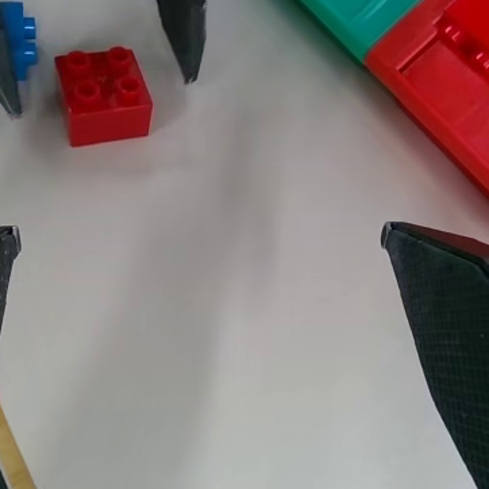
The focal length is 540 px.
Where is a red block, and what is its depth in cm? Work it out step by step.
Pixel: (107, 99)
Edges: (99, 53), (112, 140)
Apparent size = √((112 - 99)² + (140 - 53)²) = 88 px
Real size ≈ 3.5 cm
Distance from the camera = focal length · real size / apparent size = 540 · 3.5 / 88 = 21.5 cm
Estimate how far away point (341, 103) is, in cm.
23.9
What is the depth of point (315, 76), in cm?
24.7
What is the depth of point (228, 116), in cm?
22.4
